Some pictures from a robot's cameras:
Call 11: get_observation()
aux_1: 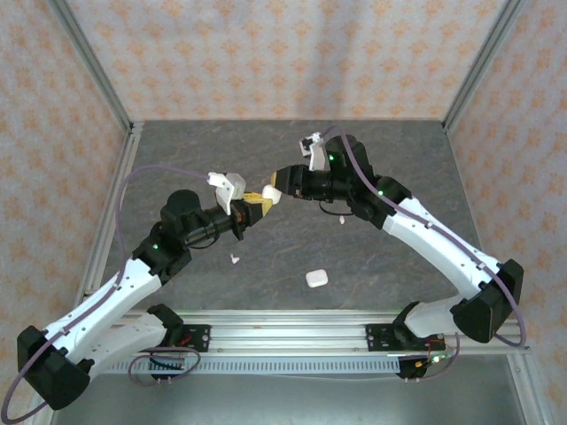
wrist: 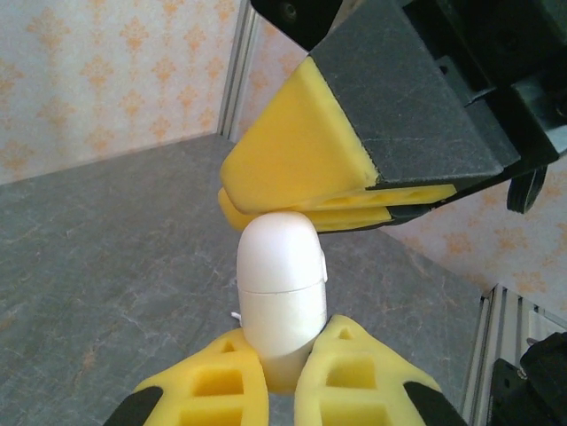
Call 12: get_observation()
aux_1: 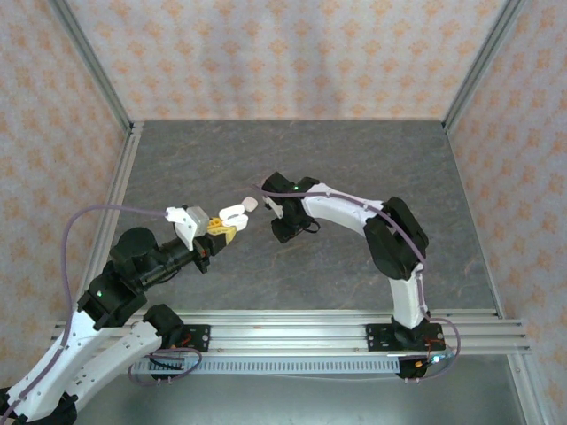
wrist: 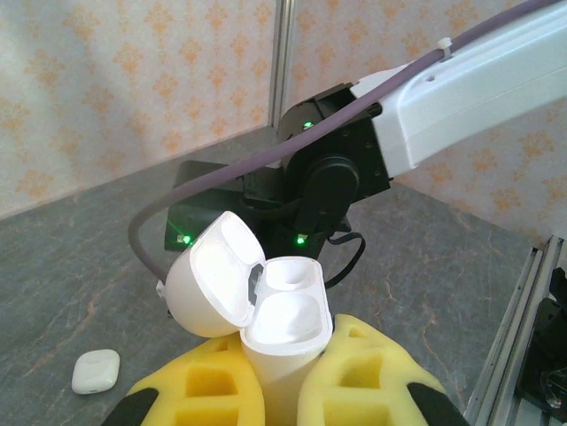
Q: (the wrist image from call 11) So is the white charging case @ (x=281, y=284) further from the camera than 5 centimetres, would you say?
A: yep
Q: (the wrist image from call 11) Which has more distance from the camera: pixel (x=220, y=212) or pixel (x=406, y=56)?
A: pixel (x=220, y=212)
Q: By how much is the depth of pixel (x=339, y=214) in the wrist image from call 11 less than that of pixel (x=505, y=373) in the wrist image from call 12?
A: 31.7 centimetres
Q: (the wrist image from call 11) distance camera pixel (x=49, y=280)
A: 42.5 centimetres
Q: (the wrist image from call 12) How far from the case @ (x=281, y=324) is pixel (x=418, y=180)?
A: 82.6 centimetres
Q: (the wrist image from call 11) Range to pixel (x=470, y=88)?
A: 9.4 centimetres
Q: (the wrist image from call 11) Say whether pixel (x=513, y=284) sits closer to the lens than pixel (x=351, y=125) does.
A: nope
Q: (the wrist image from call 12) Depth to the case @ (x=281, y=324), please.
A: 8.2 centimetres
